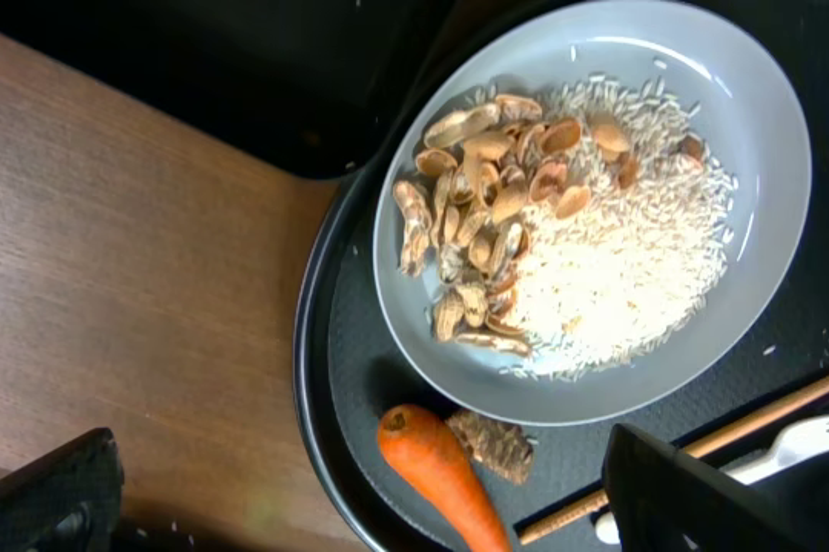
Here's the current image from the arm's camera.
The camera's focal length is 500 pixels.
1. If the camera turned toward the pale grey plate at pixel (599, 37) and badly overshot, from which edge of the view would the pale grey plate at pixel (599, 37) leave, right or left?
left
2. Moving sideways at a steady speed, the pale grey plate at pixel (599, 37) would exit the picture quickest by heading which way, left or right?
right
